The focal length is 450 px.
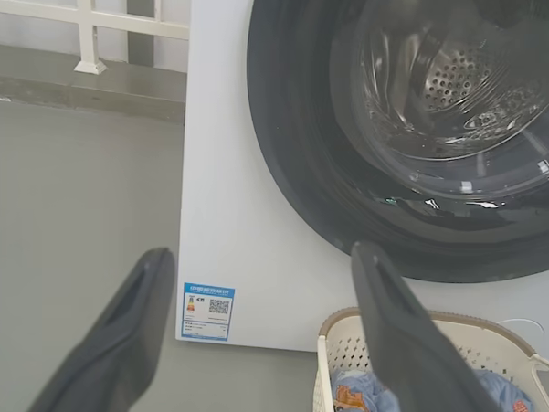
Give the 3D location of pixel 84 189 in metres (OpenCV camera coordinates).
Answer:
(-0.394, -0.035, 0.941)

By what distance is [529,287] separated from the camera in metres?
0.61

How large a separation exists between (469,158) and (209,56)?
320 millimetres

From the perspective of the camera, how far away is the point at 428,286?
1.981 feet

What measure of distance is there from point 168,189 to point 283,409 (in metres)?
0.53

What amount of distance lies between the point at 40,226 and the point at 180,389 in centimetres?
42.4

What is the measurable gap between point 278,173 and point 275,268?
156 mm

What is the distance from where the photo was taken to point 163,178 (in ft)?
3.33

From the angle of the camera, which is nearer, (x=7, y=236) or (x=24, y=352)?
(x=24, y=352)

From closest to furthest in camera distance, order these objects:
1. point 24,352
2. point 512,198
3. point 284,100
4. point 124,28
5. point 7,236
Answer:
1. point 284,100
2. point 512,198
3. point 24,352
4. point 7,236
5. point 124,28

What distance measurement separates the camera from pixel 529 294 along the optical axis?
62.0cm

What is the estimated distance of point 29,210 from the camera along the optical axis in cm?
86.1

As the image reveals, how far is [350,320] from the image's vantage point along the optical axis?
0.59m

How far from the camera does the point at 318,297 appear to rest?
60.7 cm

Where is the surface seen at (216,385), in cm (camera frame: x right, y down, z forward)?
(-7.8, 24.1, 62.9)

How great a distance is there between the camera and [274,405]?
621mm

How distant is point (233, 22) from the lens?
0.41m

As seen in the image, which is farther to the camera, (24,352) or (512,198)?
(24,352)

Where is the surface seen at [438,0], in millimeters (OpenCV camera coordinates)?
(158, -199, 425)

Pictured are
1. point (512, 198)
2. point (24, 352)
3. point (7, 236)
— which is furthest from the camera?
point (7, 236)

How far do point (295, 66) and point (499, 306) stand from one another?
0.45 metres

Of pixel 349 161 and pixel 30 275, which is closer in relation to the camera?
pixel 349 161

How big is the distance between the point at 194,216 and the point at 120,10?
88.6cm
